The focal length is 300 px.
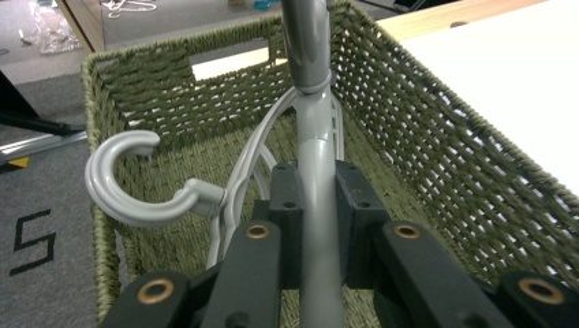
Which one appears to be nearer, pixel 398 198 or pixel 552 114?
pixel 398 198

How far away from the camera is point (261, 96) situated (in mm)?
333

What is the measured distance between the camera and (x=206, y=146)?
331 mm

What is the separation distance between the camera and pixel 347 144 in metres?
0.331

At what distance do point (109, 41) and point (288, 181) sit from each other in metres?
1.971

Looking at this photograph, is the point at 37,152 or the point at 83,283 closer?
the point at 83,283

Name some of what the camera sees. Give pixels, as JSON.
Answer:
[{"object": "grey plastic hanger", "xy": [314, 137]}]

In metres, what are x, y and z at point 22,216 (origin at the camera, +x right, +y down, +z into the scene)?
(-0.911, 0.179, 1.001)

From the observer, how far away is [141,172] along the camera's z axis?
1.006 ft

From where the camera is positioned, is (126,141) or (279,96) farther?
(279,96)

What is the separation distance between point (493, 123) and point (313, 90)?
35.2 centimetres

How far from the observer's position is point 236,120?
0.340 meters

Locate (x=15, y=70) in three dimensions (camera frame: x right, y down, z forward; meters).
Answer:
(-1.387, -0.474, 1.489)

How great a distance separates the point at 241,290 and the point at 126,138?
16.4 centimetres

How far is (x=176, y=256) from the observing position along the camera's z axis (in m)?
0.260

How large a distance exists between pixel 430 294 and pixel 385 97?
0.262 metres

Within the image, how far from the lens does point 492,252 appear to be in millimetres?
231

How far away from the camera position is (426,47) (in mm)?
458
